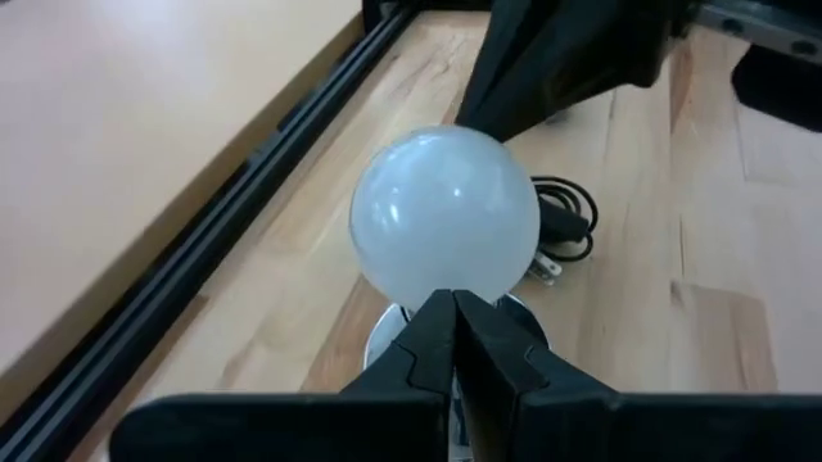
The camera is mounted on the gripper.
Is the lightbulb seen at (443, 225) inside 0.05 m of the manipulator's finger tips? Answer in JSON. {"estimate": true}
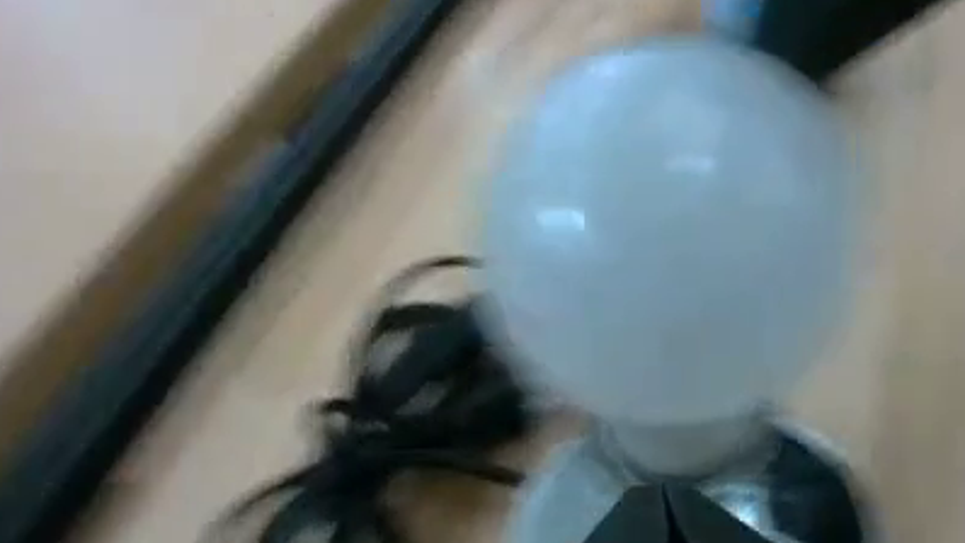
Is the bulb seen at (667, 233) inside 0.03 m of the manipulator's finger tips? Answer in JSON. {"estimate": false}
